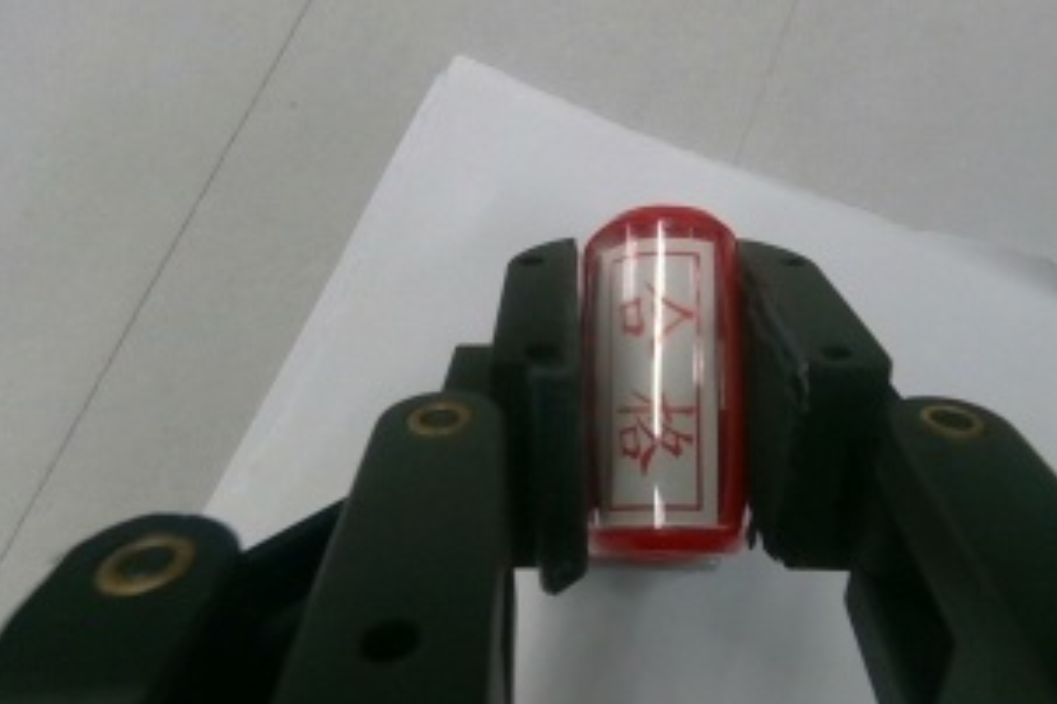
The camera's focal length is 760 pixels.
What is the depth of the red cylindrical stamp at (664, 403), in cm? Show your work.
Actual size ≈ 4.8 cm
Endpoints: (656, 207), (671, 557)
Size in the image = √((671 - 656)² + (557 - 207)²) = 350 px
Distance = focal length · actual size / size in the image = 760 · 4.8 / 350 = 10.4 cm
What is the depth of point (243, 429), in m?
0.131
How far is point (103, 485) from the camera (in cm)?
12.8
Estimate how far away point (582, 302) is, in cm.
11.1
